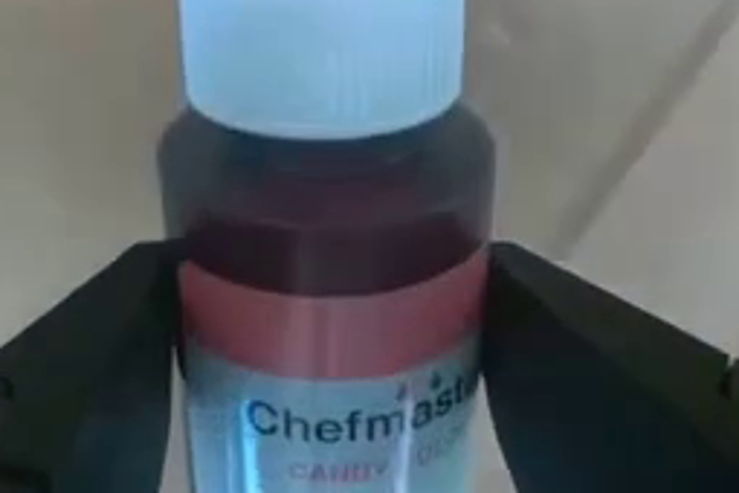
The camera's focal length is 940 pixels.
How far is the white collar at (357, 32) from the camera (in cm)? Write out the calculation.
Physical size ≈ 2.7 cm
Opposite edges: (182, 38), (463, 29)
Size in pixels = √((463 - 182)² + (38 - 29)²) = 281 px
Depth = focal length · physical size / size in pixels = 940 · 2.7 / 281 = 9.0 cm
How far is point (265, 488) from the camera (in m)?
0.094
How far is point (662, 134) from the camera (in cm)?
12.4
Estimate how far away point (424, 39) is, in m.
0.086
